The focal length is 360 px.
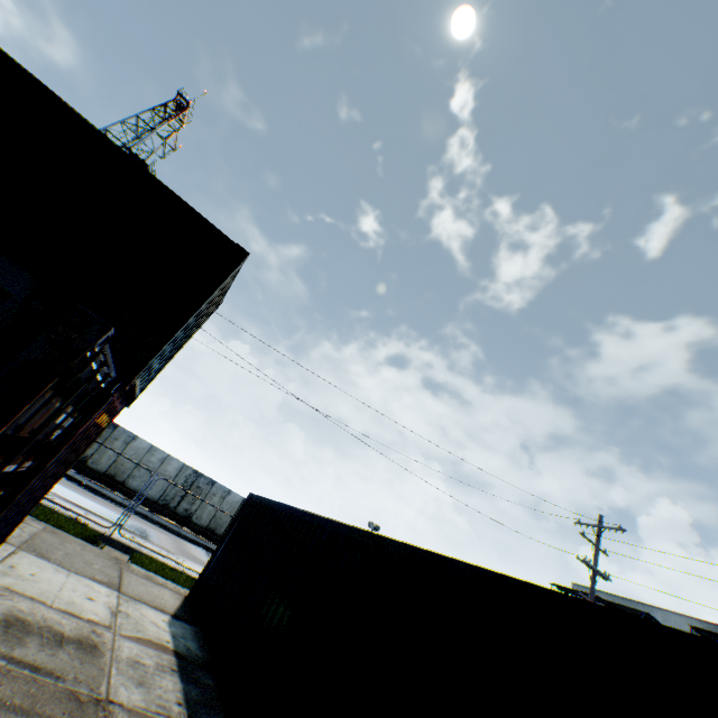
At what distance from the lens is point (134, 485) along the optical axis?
23109 millimetres

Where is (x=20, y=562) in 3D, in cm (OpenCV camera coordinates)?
(-597, 360, 634)

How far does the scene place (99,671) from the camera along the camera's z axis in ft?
15.1

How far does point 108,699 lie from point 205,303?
207 inches

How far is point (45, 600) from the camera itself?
5.55 meters

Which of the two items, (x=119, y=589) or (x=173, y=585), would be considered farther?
(x=173, y=585)

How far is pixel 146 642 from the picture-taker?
6.04 meters

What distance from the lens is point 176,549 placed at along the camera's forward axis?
16922 mm

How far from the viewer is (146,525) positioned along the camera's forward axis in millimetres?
18641

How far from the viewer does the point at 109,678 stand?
459 cm

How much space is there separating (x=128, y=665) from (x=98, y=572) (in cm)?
376

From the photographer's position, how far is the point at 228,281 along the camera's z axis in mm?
6656

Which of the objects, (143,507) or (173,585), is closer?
(173,585)

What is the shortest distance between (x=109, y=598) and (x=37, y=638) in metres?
2.68

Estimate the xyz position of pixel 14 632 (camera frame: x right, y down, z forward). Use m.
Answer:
(-4.26, 3.38, 4.44)

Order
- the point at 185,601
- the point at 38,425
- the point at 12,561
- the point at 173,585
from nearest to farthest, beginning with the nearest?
the point at 38,425 → the point at 12,561 → the point at 185,601 → the point at 173,585

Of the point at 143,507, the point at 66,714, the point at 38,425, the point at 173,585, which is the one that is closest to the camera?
the point at 38,425

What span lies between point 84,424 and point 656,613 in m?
35.5

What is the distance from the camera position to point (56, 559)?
7.36m

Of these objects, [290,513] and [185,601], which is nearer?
[290,513]

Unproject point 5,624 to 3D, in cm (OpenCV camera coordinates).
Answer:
(-443, 332, 449)

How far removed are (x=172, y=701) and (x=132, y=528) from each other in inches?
538

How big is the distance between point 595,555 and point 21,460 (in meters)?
21.0
